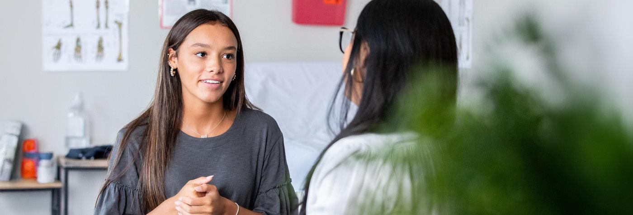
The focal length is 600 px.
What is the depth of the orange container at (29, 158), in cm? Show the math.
Opposite edges: (31, 138), (28, 179)
True size ~ 20.1 cm
Size in pixels = sqrt((31 - 28)**2 + (179 - 138)**2) = 41 px
Depth = focal length * true size / size in pixels = 600 * 20.1 / 41 = 294.1 cm
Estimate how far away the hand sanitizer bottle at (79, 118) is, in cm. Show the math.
Opposite edges: (78, 93), (78, 148)
True size ~ 28.2 cm
Size in pixels = 148 - 93 = 55 px
Depth = focal length * true size / size in pixels = 600 * 28.2 / 55 = 307.6 cm
